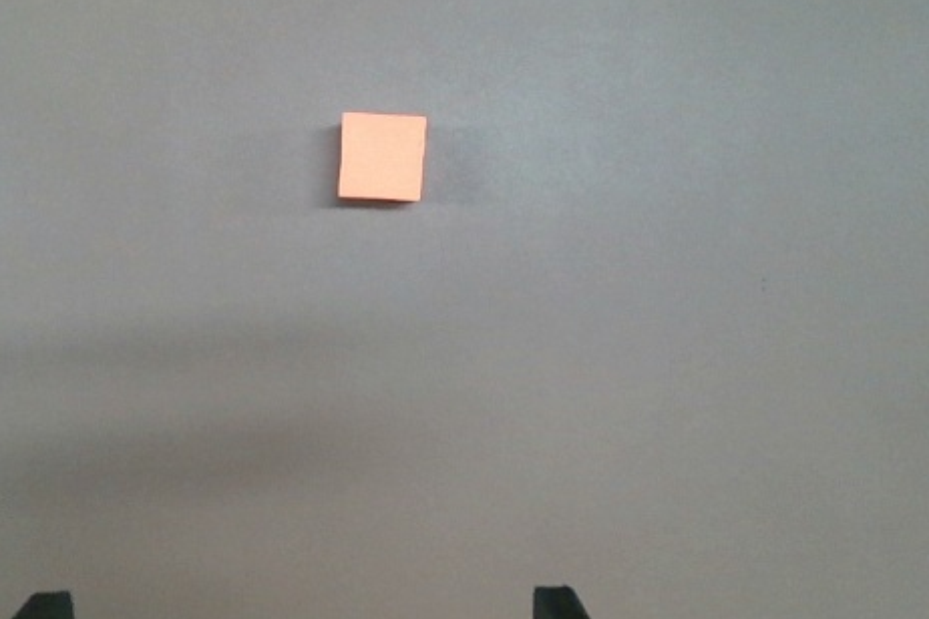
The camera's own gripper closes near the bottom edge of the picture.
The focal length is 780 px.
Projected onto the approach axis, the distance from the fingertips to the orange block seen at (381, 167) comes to 41.8 cm.
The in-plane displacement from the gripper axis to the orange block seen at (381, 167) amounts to 3.2 cm to the right and 12.0 cm up.
